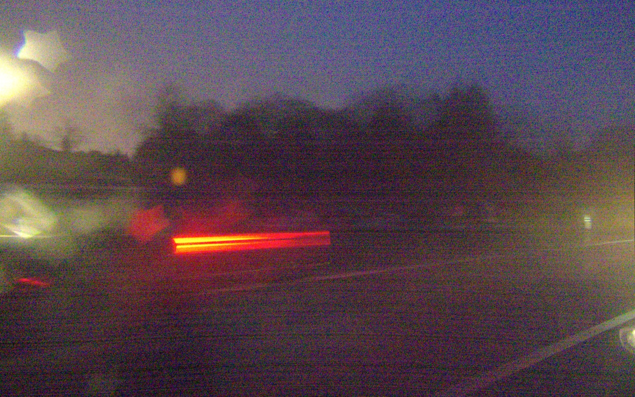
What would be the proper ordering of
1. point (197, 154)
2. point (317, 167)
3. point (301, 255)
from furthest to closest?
point (197, 154) > point (317, 167) > point (301, 255)

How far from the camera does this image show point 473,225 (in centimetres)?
2080

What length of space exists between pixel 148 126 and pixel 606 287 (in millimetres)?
44851

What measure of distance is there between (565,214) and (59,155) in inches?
3052

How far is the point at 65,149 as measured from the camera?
204 ft

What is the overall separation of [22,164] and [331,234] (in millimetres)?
64921

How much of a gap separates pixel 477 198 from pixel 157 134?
115 ft

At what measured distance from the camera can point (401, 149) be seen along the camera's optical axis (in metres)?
25.3

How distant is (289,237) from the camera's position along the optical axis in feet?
11.9

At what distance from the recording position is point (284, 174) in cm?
2356

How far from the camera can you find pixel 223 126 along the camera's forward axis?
29.2m

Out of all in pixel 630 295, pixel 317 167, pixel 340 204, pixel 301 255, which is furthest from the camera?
pixel 317 167

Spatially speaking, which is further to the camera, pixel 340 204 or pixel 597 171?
pixel 597 171

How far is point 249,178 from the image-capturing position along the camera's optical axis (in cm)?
2374

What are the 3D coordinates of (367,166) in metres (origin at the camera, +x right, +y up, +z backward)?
(3.71, 2.53, -25.09)

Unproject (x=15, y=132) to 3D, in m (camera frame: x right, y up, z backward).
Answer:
(-44.77, 9.61, -47.86)

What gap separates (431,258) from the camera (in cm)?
842

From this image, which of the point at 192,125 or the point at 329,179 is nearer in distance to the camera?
the point at 329,179

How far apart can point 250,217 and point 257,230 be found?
0.21m

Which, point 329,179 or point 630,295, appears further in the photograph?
point 329,179

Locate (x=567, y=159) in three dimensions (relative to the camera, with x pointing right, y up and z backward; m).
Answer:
(31.21, 5.02, -41.01)

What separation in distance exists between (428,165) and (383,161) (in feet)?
13.2

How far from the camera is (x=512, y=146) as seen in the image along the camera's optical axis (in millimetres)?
34609
